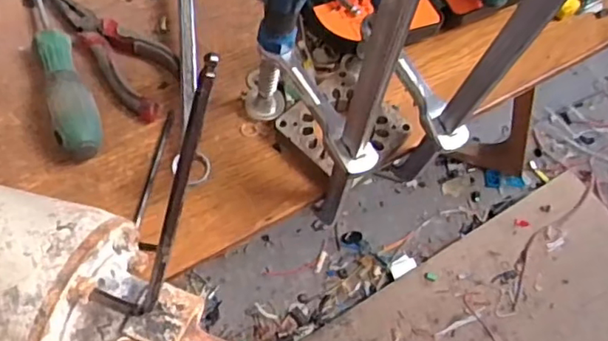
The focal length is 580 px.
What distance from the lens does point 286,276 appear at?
112.8cm

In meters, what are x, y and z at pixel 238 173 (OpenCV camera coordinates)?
(-0.048, 0.002, 0.420)

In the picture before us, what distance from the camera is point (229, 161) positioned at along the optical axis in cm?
42.3

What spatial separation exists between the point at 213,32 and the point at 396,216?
79.2cm

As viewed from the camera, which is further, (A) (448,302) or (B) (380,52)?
(A) (448,302)

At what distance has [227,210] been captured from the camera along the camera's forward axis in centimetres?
40.7

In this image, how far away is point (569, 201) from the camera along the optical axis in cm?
117.1

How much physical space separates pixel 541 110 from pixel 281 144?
3.406 ft

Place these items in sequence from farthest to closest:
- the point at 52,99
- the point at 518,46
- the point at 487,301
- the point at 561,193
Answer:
the point at 561,193, the point at 487,301, the point at 52,99, the point at 518,46

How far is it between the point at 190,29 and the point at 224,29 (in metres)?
0.045

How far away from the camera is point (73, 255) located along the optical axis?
28.0cm

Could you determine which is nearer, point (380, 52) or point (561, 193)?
point (380, 52)

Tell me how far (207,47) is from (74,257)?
24.4cm

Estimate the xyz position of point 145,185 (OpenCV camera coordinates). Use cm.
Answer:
(-11.2, 1.1, 40.7)

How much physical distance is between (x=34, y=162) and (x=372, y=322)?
0.783m

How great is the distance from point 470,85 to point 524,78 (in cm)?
16.7

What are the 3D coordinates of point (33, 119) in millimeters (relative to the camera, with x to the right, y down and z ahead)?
(-200, -38, 425)

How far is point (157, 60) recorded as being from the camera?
450 mm

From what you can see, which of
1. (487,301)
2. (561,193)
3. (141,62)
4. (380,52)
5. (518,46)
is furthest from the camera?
(561,193)

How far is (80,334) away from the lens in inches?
11.68

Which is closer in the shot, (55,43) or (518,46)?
(518,46)

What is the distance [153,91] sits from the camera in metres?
0.443

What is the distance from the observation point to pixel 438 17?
46.8 cm
